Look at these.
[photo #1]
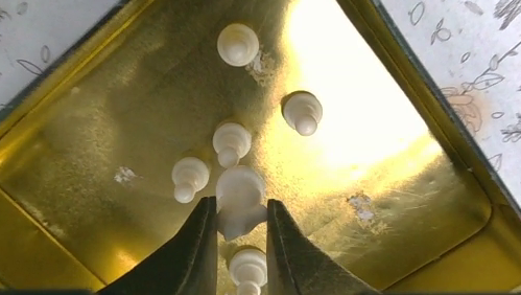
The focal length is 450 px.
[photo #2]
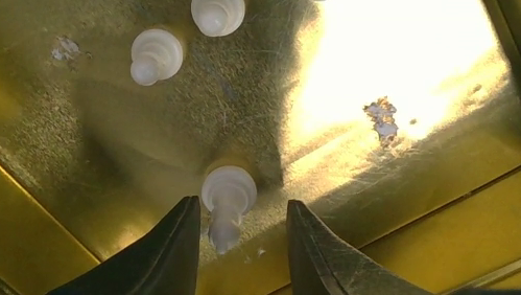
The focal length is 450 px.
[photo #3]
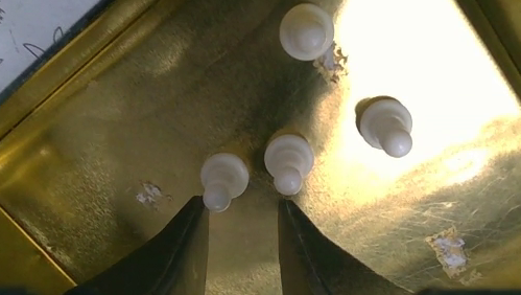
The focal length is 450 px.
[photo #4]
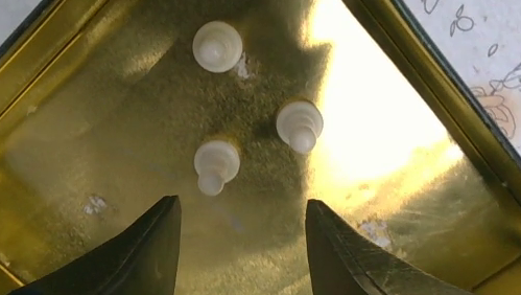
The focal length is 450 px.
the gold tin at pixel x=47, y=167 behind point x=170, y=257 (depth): 3.9 centimetres
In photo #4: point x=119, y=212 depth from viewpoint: 17.0 centimetres
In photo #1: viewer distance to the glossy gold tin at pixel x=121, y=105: 18.8 centimetres
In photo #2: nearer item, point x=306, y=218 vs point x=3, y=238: Point x=306, y=218
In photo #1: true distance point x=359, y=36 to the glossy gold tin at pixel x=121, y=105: 10.1 centimetres
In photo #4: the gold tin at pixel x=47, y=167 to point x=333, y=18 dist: 11.6 centimetres
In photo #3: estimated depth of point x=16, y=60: 15.0 centimetres
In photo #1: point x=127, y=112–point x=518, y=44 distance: 16.3 centimetres
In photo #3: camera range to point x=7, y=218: 16.3 centimetres
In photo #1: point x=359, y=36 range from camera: 17.7 centimetres
